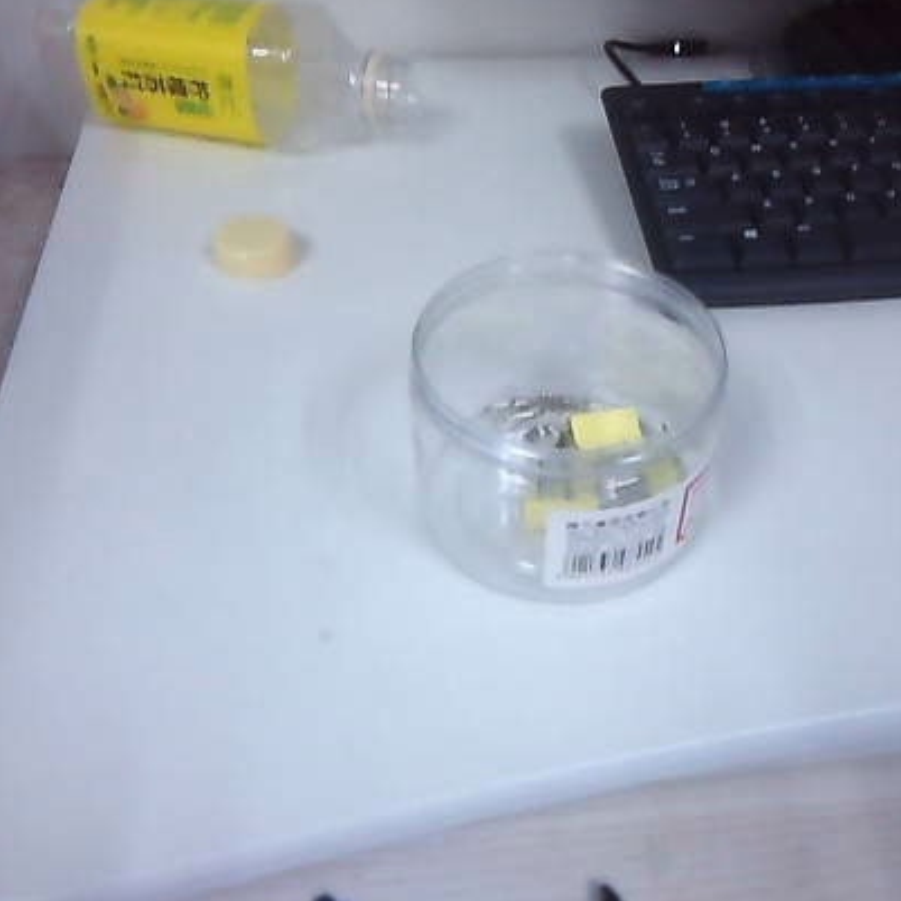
**Question:** Which side edge of the image does the yellow-labelled bottle near x=254, y=72 manage to be nearer to than the yellow clip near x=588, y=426, right or left?
**Answer:** left

**Question:** For someone facing the camera, would it be right to tell them the yellow-labelled bottle near x=254, y=72 is on their right compared to the yellow clip?
**Answer:** yes

